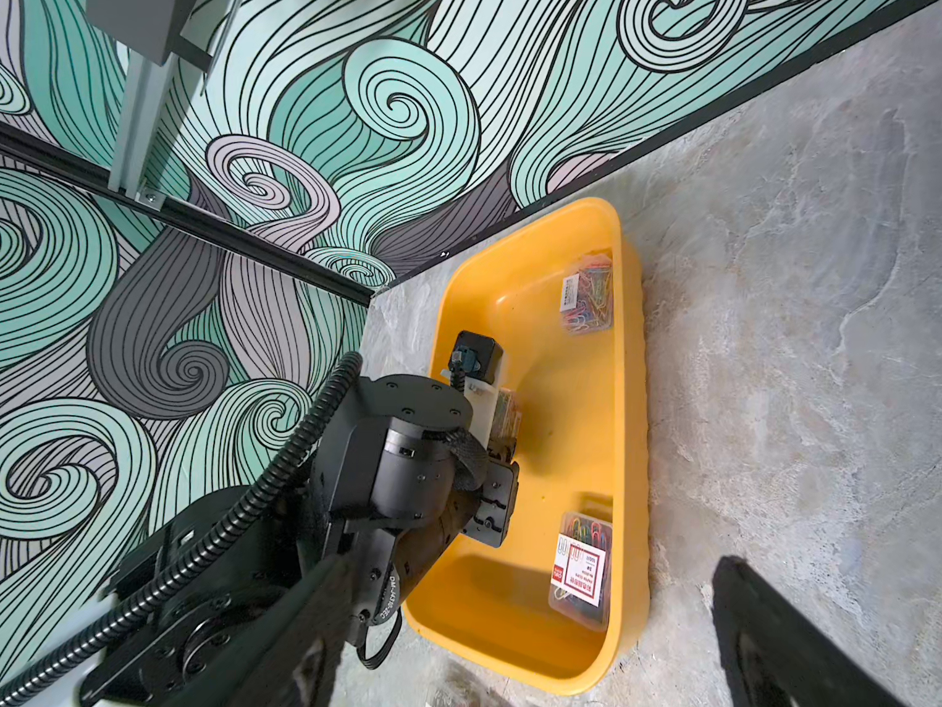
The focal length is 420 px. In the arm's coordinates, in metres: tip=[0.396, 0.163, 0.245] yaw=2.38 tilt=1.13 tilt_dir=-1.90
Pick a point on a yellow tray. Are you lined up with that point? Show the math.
Yellow tray: at (477, 607)
Going straight down, the gripper lands at: (789, 586)
Error right in the image: about -0.257 m
Error up in the image: about -0.017 m
Image right, in the arm's axes = (cos(yaw), sin(yaw)) = (cos(2.38), sin(2.38)) = (-0.724, 0.690)
Image up, in the arm's axes = (-sin(yaw), cos(yaw)) = (-0.690, -0.724)
Move = error right * image right + error up * image up = -0.257 * (-0.724, 0.690) + (-0.017) * (-0.690, -0.724) = (0.198, -0.165) m
Goal = tip + move = (0.396, 0.163) + (0.198, -0.165) = (0.594, -0.002) m
Length of the move = sqrt(0.198^2 + (-0.165)^2) = 0.258 m
Lined up (within 0.02 m)? 0.258 >= 0.02, so no
